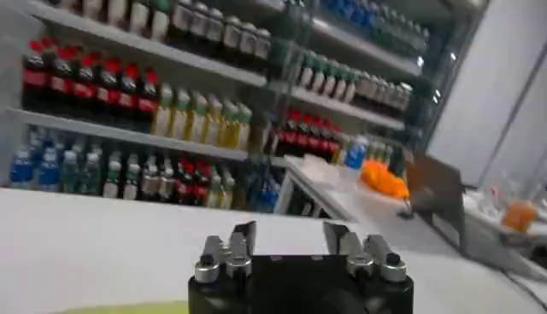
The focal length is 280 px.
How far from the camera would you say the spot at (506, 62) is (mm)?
~2625 millimetres
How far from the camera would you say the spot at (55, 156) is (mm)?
~1052 millimetres
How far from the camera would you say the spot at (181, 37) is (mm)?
~1135 millimetres
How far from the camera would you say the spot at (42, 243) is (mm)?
~355 millimetres
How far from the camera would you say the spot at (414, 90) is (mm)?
~1765 millimetres
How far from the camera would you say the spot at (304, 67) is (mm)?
~1380 millimetres
